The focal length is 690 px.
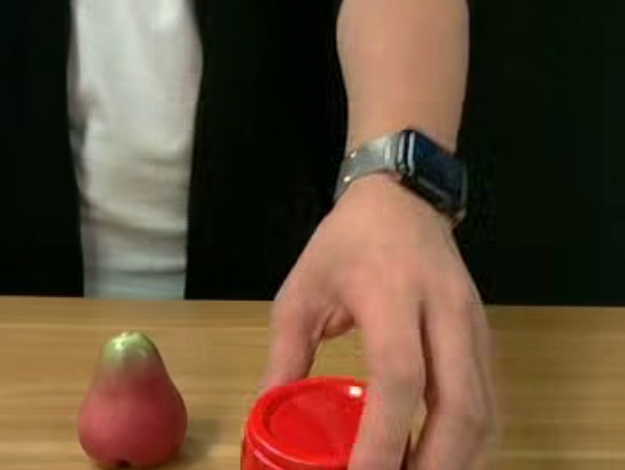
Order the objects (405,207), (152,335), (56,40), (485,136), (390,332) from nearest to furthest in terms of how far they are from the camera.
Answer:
(390,332)
(405,207)
(152,335)
(56,40)
(485,136)

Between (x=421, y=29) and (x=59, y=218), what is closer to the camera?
(x=421, y=29)

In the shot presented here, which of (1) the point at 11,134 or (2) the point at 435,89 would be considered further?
(1) the point at 11,134

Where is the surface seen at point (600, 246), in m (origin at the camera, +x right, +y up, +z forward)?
(0.354, -0.015, 0.847)

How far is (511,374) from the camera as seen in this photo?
518 mm

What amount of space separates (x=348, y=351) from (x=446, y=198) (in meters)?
0.260

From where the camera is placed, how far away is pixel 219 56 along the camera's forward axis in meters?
0.623

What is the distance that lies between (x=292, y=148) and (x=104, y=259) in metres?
0.220

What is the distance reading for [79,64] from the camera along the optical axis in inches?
24.71

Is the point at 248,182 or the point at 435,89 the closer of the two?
the point at 435,89

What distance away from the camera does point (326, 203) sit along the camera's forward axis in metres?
0.694

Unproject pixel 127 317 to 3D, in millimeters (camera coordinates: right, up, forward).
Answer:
(-163, -74, 607)

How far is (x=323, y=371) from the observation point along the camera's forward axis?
522 mm

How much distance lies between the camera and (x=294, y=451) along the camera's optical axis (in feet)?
0.765

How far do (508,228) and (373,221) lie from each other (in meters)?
0.584

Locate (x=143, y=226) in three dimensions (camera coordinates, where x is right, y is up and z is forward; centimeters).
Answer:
(-16.5, 0.7, 67.8)

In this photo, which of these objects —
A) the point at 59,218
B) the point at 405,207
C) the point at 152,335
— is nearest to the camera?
the point at 405,207

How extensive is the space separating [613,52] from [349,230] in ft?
2.045

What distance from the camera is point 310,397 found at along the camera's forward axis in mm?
262

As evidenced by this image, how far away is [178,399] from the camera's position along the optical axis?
1.359ft

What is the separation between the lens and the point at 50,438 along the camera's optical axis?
43.5 cm

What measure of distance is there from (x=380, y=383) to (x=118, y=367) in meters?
0.209

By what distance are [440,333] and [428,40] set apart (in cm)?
20.0
